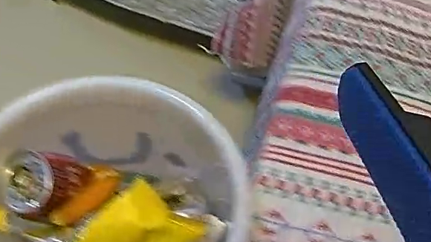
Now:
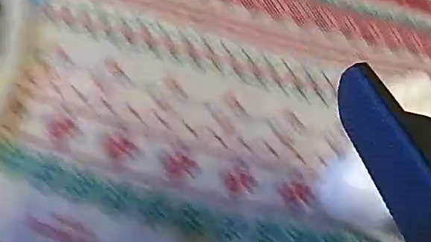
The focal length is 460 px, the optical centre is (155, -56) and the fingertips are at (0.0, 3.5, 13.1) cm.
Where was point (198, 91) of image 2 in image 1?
out of view
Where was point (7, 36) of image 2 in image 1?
[234, 207]
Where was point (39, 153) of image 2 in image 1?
out of view
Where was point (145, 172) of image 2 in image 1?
out of view
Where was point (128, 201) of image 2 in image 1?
out of view
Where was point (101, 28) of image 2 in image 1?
[310, 194]
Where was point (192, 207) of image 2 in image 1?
out of view
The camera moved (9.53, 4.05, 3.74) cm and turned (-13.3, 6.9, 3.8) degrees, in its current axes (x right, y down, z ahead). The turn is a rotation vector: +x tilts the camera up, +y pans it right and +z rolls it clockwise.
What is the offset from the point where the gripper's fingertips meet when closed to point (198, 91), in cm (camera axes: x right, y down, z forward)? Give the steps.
In image 1: out of view, so can't triangulate
Depth by eye ≈ 21.0 cm
Right of the camera ≈ 2.1 cm
Down from the camera ≈ 7.0 cm
Offset = (right, down, depth) − fingertips = (2.1, 7.0, 21.0) − (0.0, 3.5, 13.1) = (2.1, 3.5, 7.9) cm
Would the fingertips close on that exact spot? no
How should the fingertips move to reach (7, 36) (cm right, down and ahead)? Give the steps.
In image 1: (234, 207)
Lens distortion: too large to triangulate
Depth by eye ≈ 21.4 cm
Right of the camera ≈ -7.3 cm
Down from the camera ≈ 4.5 cm
Offset = (right, down, depth) − fingertips = (-7.3, 4.5, 21.4) − (0.0, 3.5, 13.1) = (-7.3, 1.0, 8.3) cm
Would the fingertips close on that exact spot? no
